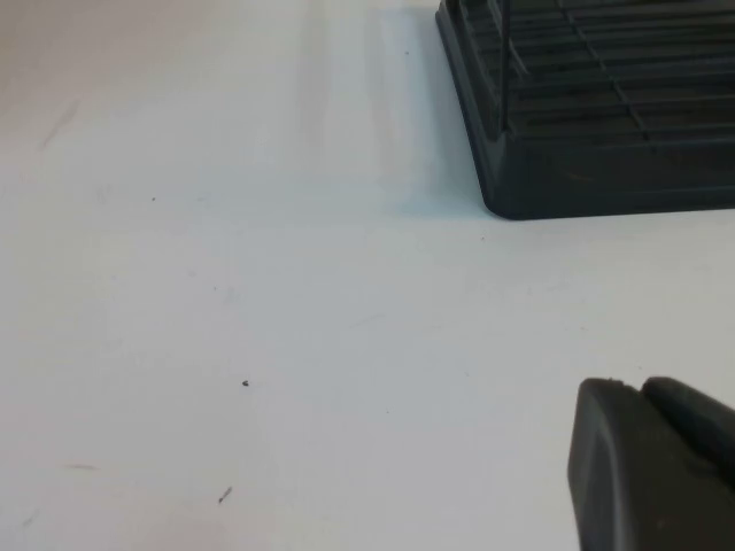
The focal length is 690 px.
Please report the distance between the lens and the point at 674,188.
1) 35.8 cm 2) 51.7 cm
1) 35.8 cm
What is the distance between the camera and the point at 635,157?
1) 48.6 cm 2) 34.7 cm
2) 34.7 cm
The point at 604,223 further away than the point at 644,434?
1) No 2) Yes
2) Yes
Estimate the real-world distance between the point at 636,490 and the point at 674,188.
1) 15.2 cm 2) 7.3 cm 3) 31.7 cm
3) 31.7 cm
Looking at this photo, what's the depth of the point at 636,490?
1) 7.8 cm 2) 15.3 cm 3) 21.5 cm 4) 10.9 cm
1) 7.8 cm
